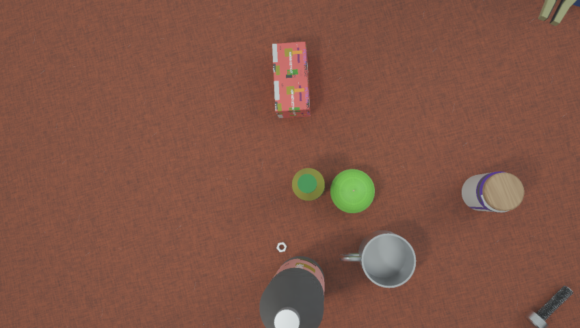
Weighing the mug at [384, 258] against the jar at [493, 192] for camera distance, the nearer is the jar.
Measured from the camera, the bolt at [548, 308] is 0.846 metres away.
Looking through the camera, the bottle at [308, 184] is about 0.765 metres away.
